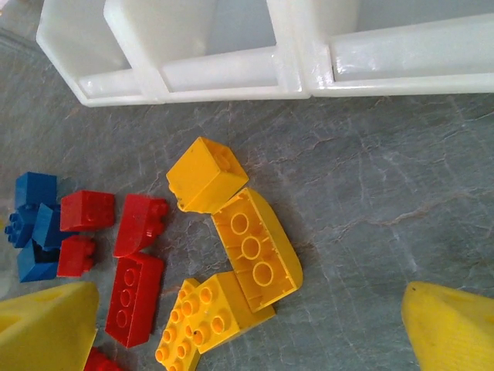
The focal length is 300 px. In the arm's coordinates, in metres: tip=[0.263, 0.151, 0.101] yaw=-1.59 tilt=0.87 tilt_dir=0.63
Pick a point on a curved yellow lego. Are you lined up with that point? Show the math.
Curved yellow lego: pixel (255, 247)
Where the gripper would land if lowered straight down: (345, 273)
Offset right in the image: about -0.045 m
Offset up in the image: about 0.014 m
Image right, in the arm's axes = (cos(yaw), sin(yaw)) = (cos(-1.59), sin(-1.59)) = (-0.019, -1.000)
Image up, in the arm's axes = (-sin(yaw), cos(yaw)) = (1.000, -0.019)
Move = offset right * image right + offset up * image up = -0.045 * (-0.019, -1.000) + 0.014 * (1.000, -0.019) = (0.015, 0.045) m
Goal = tip + move = (0.263, 0.151) + (0.015, 0.045) = (0.278, 0.196) m
Length of the move = sqrt(0.015^2 + 0.045^2) = 0.047 m
Lined up (within 0.02 m)? 0.047 >= 0.02, so no
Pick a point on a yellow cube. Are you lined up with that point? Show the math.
Yellow cube: pixel (207, 174)
Where the gripper would land if lowered straight down: (345, 273)
Offset right in the image: about -0.071 m
Offset up in the image: about 0.059 m
Image right, in the arm's axes = (cos(yaw), sin(yaw)) = (cos(-1.59), sin(-1.59)) = (-0.019, -1.000)
Image up, in the arm's axes = (-sin(yaw), cos(yaw)) = (1.000, -0.019)
Move = offset right * image right + offset up * image up = -0.071 * (-0.019, -1.000) + 0.059 * (1.000, -0.019) = (0.060, 0.070) m
Goal = tip + move = (0.263, 0.151) + (0.060, 0.070) = (0.323, 0.221) m
Length of the move = sqrt(0.060^2 + 0.070^2) = 0.092 m
Lined up (within 0.02 m)? 0.092 >= 0.02, so no
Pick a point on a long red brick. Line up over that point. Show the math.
Long red brick: pixel (135, 297)
Where the gripper would land if lowered straight down: (345, 273)
Offset right in the image: about -0.155 m
Offset up in the image: about -0.024 m
Image right, in the arm's axes = (cos(yaw), sin(yaw)) = (cos(-1.59), sin(-1.59)) = (-0.019, -1.000)
Image up, in the arm's axes = (-sin(yaw), cos(yaw)) = (1.000, -0.019)
Move = offset right * image right + offset up * image up = -0.155 * (-0.019, -1.000) + (-0.024) * (1.000, -0.019) = (-0.021, 0.155) m
Goal = tip + move = (0.263, 0.151) + (-0.021, 0.155) = (0.242, 0.306) m
Length of the move = sqrt((-0.021)^2 + 0.155^2) = 0.156 m
Already lined up (within 0.02 m)? 0.156 >= 0.02, so no
